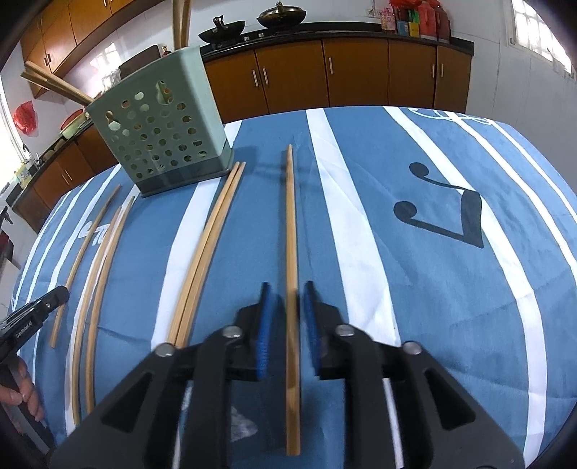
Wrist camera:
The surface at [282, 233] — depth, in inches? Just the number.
6.4

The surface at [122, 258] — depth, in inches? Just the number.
6.9

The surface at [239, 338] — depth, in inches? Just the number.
3.0

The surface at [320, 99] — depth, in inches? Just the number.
45.3

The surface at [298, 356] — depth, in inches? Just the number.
4.2

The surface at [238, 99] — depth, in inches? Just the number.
43.6

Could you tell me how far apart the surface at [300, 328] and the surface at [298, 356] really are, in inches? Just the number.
0.7

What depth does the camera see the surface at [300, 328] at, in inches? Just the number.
4.6

